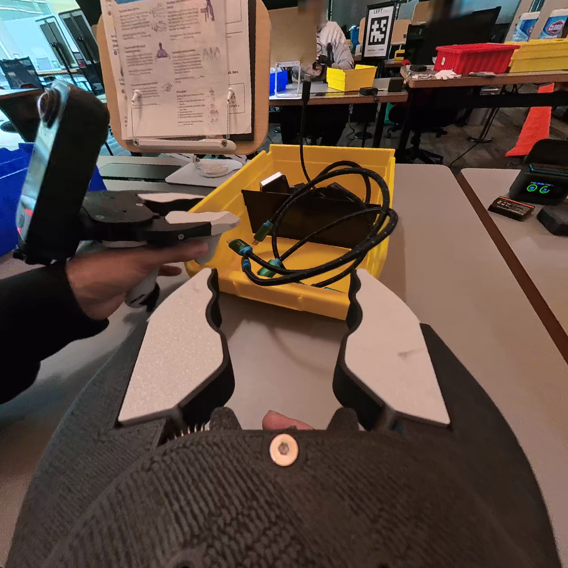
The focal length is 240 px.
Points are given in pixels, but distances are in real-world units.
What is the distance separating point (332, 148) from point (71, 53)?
3.248 metres

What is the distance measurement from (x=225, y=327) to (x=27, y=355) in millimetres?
163

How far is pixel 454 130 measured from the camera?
10.268 feet

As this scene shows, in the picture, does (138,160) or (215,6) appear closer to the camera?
(215,6)

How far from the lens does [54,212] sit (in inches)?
6.63

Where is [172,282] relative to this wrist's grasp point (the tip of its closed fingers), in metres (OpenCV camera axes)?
(-0.158, 0.006, 0.194)

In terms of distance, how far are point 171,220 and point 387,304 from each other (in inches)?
8.10

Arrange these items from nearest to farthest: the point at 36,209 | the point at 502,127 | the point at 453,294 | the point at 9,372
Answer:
the point at 36,209 < the point at 9,372 < the point at 453,294 < the point at 502,127

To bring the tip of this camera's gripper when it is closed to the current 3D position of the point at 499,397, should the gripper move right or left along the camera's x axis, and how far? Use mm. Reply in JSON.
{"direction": "right", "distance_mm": 189}

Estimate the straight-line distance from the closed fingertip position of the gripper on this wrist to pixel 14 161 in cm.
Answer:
77.6

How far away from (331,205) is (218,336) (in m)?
0.283

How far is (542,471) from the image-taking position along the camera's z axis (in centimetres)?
17.3

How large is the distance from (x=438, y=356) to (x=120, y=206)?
0.837 feet

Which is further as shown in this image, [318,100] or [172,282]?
[318,100]

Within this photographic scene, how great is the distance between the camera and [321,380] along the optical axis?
229 millimetres

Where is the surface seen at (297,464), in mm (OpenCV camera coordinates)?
(3, 37, 48)

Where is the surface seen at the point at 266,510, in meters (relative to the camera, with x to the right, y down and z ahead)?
(-0.003, 0.040, 0.042)

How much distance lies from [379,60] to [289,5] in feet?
4.033

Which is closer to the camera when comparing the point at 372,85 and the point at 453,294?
the point at 453,294

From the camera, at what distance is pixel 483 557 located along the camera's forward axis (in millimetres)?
38

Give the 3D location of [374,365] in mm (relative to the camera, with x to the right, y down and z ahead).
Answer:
(28, 25, 72)

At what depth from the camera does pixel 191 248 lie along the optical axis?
242mm

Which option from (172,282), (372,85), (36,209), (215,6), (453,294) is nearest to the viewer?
(36,209)

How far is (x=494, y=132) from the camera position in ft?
9.764

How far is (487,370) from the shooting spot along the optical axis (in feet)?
0.745

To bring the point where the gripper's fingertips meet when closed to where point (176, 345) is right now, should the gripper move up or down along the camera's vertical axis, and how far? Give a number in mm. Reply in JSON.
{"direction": "down", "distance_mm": 28}

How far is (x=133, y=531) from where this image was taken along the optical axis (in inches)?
1.56
